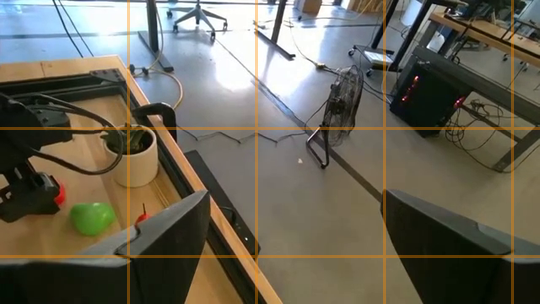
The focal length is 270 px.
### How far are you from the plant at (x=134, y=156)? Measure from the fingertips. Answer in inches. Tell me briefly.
14.6 inches from the fingertips.

